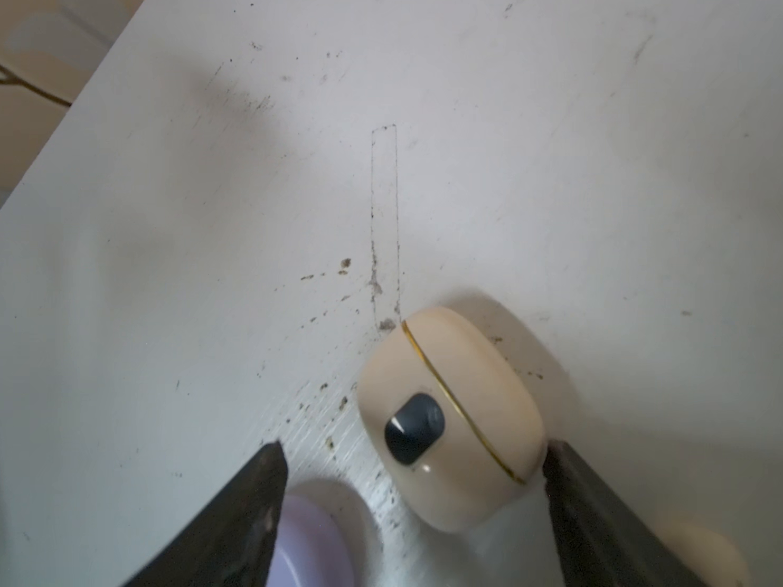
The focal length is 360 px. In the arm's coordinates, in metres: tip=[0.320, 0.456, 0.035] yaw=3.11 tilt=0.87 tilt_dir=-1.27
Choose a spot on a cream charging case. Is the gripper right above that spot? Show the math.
Cream charging case: at (448, 419)
Going straight down, the gripper lands at: (411, 462)
Offset right in the picture ≈ 0.012 m
Offset up in the picture ≈ 0.010 m
Picture right, in the arm's axes = (cos(yaw), sin(yaw)) = (cos(3.11), sin(3.11)) = (-1.000, 0.032)
Picture up, in the arm's axes = (-sin(yaw), cos(yaw)) = (-0.032, -1.000)
Move = offset right * picture right + offset up * picture up = 0.012 * (-1.000, 0.032) + 0.010 * (-0.032, -1.000) = (-0.012, -0.010) m
New position = tip + move = (0.320, 0.456) + (-0.012, -0.010) = (0.308, 0.446) m
Length of the move = sqrt((-0.012)^2 + (-0.010)^2) = 0.016 m
Lined up (within 0.02 m)? 0.016 < 0.02, so yes
